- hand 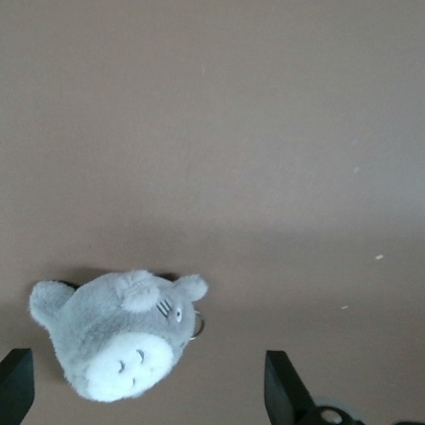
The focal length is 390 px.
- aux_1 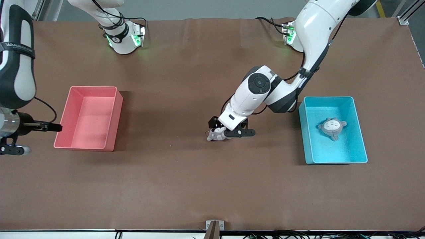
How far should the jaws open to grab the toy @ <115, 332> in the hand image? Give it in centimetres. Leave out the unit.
9.1
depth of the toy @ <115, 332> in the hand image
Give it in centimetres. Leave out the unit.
21.9
